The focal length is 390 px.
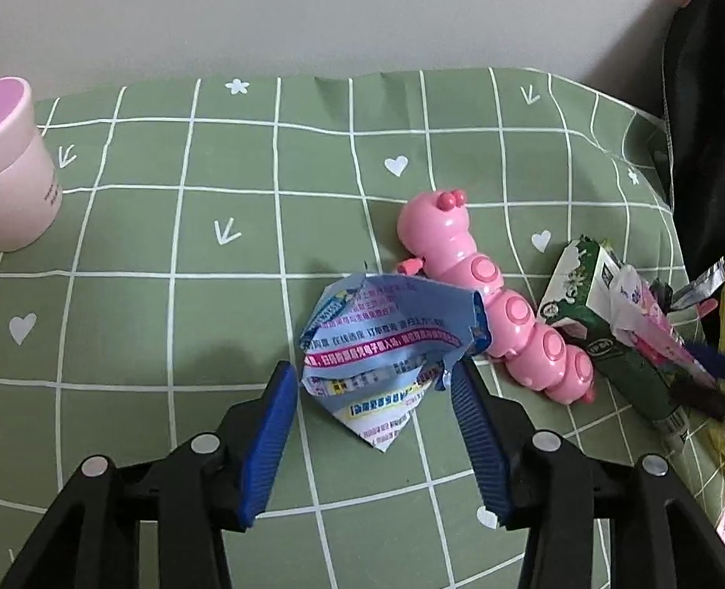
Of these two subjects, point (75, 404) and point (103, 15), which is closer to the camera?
point (75, 404)

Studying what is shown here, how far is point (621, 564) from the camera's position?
0.048 meters

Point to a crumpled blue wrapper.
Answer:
(386, 345)

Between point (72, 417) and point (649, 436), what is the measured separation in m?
0.321

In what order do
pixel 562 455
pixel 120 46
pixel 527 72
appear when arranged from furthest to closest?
pixel 527 72, pixel 120 46, pixel 562 455

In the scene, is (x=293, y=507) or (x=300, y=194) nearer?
(x=293, y=507)

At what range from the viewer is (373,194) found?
21.3cm

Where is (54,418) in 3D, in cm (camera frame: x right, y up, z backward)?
(-11.7, -4.8, -10.7)

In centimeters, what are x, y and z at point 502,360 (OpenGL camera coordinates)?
(7.0, -3.3, -18.3)

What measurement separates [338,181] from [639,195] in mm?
221

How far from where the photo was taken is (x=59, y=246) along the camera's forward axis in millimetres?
137

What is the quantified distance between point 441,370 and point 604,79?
0.985 ft

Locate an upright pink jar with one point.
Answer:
[0,172]

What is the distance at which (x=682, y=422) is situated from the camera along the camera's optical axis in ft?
0.589

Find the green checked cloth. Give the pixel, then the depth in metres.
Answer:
(157, 266), 0.152 metres

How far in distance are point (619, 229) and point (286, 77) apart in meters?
0.247

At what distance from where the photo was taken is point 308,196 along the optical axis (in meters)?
0.197

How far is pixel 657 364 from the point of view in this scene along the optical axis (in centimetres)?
17.1

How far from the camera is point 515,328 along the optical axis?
0.552 ft

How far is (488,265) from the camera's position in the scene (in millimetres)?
178

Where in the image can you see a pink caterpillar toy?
(492,298)

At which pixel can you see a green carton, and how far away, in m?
(589, 285), 0.191 m
